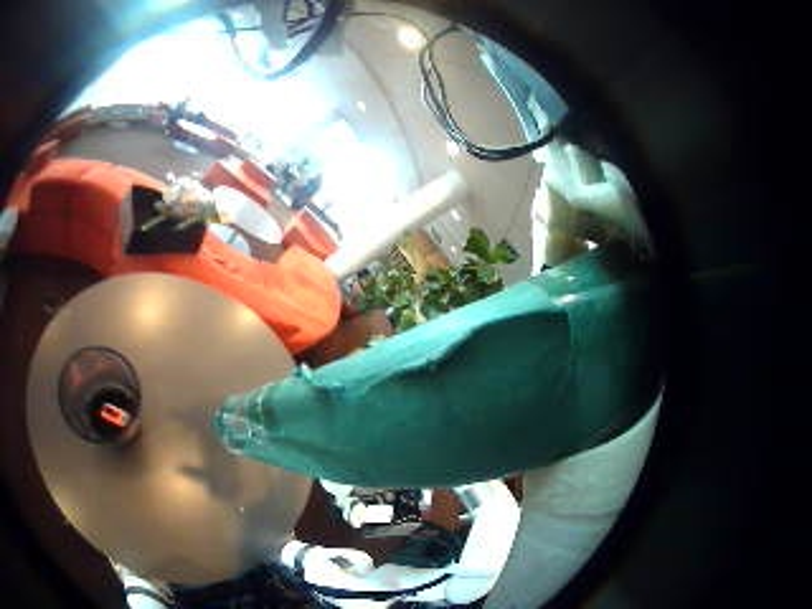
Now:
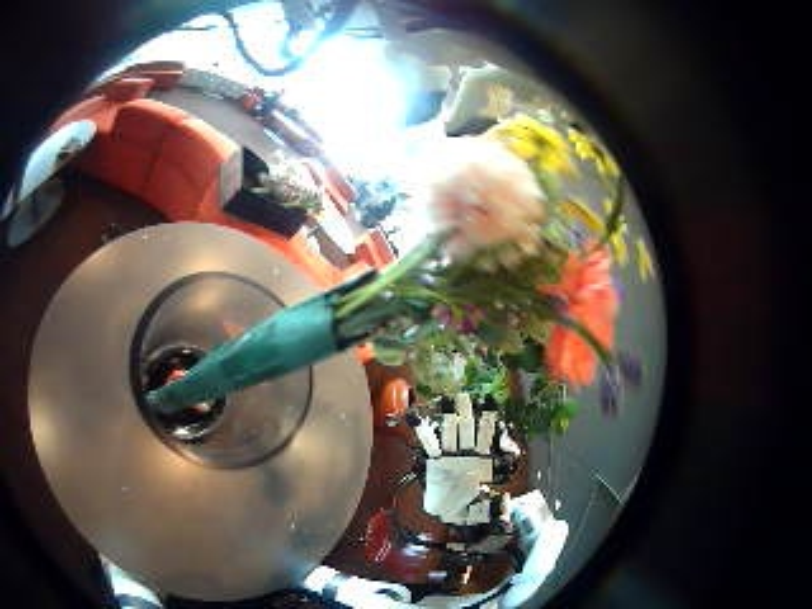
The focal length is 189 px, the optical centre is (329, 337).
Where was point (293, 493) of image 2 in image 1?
[232, 480]
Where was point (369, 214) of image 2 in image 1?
[299, 195]
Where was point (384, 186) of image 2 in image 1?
[306, 165]
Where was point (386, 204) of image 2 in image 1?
[312, 182]
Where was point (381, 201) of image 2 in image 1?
[307, 180]
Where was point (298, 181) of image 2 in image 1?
[191, 197]
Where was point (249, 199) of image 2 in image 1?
[145, 237]
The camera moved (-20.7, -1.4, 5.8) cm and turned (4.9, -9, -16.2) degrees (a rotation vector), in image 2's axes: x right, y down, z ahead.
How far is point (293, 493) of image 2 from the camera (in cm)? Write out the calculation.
Same point in image 1: (232, 480)
Lens distortion: too large to triangulate
Depth by eye ≈ 33.4 cm
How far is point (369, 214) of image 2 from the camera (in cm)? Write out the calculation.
Same point in image 1: (299, 195)
Lens distortion: too large to triangulate
Depth by eye ≈ 473.1 cm
